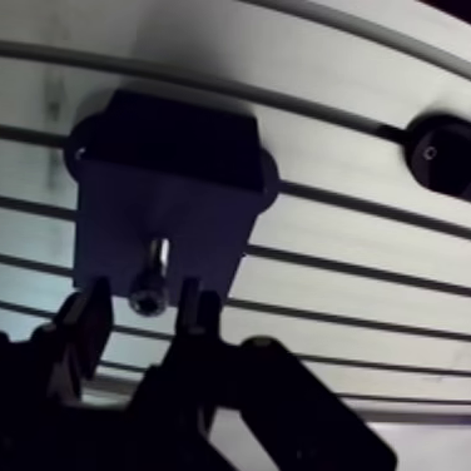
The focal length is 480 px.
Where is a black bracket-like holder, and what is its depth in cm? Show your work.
Position in the image: (170, 165)
Endpoints: (79, 191), (252, 227)
Span in pixels = sqrt((252 - 79)^2 + (227 - 191)^2) = 177 px
Physical span: about 7.3 cm
Distance = focal length * physical span / span in pixels = 480 * 7.3 / 177 = 19.8 cm
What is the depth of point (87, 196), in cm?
18.8
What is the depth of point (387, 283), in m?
0.324
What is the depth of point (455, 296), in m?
0.336
